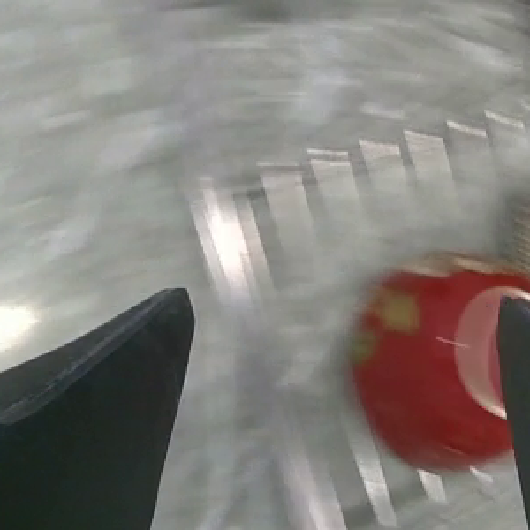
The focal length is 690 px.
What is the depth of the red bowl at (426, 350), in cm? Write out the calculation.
Real span ≈ 10.3 cm
Edges: (412, 465), (466, 257)
Span in the image = √((466 − 412)² + (465 − 257)²) = 215 px
Distance from the camera = focal length × real span ÷ span in the image = 690 × 10.3 ÷ 215 = 33.1 cm
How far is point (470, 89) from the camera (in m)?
0.448
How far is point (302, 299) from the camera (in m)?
0.371
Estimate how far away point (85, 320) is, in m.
0.323
